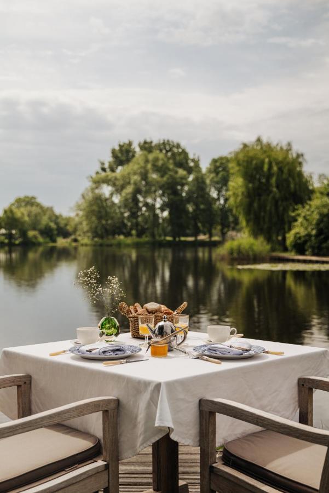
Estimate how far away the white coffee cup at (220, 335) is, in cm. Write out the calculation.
Edges: (207, 333), (236, 333)
Real size ≈ 13.4 cm
Apparent size = 236 - 207 = 29 px
Focal length ≈ 630 px
Depth = focal length · real size / apparent size = 630 · 13.4 / 29 = 291.1 cm
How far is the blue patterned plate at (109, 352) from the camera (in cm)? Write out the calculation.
Edges: (68, 351), (140, 351)
Real size ≈ 29.4 cm
Apparent size = 140 - 68 = 72 px
Depth = focal length · real size / apparent size = 630 · 29.4 / 72 = 257.2 cm
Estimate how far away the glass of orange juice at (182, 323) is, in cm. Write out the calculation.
Edges: (173, 322), (189, 322)
Real size ≈ 7.3 cm
Apparent size = 189 - 173 = 16 px
Depth = focal length · real size / apparent size = 630 · 7.3 / 16 = 287.4 cm
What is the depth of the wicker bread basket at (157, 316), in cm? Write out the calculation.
Edges: (118, 306), (187, 306)
Real size ≈ 33.8 cm
Apparent size = 187 - 118 = 69 px
Depth = focal length · real size / apparent size = 630 · 33.8 / 69 = 308.6 cm
